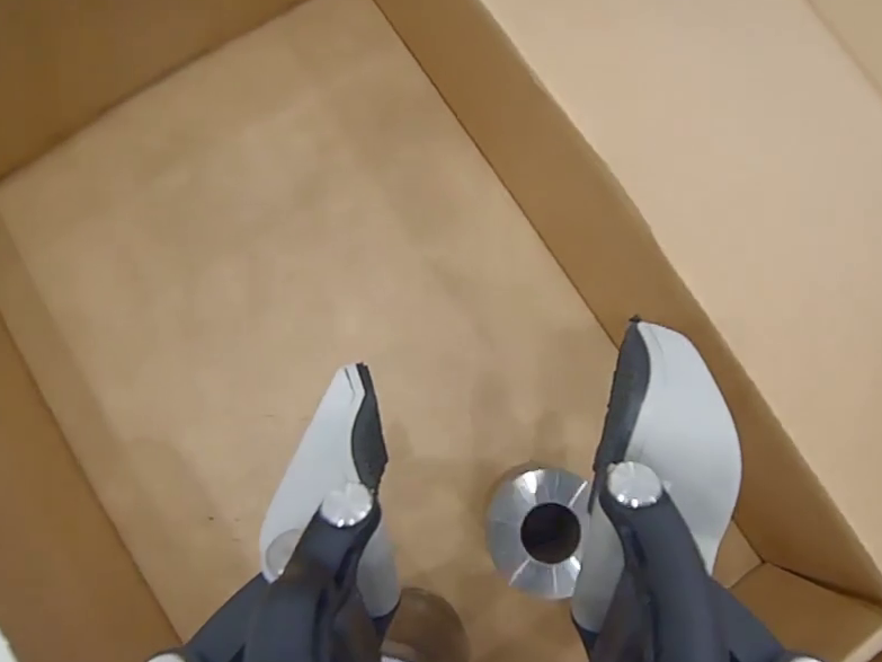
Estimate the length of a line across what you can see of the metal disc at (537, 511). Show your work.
Actual size ~ 4.6 cm
Endpoints: (525, 591), (544, 466)
Size in pixels = sqrt((544 - 525)**2 + (591 - 466)**2) = 126 px
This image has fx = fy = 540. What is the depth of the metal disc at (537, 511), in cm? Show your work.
Distance from the camera = focal length * actual size / size in pixels = 540 * 4.6 / 126 = 19.7 cm
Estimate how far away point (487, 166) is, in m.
0.224
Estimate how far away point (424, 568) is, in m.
0.203
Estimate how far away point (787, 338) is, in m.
0.158
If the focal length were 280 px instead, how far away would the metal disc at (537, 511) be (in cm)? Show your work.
Distance from the camera = focal length * actual size / size in pixels = 280 * 4.6 / 126 = 10.2 cm
